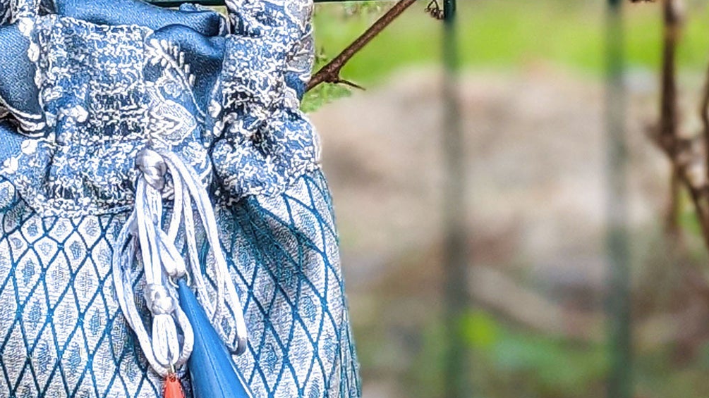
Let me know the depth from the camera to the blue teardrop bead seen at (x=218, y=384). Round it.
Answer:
Maybe 28 in.
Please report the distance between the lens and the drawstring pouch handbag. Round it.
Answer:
Maybe 29 in.
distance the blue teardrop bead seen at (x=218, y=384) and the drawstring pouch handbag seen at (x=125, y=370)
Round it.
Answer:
Looks like 1 in.
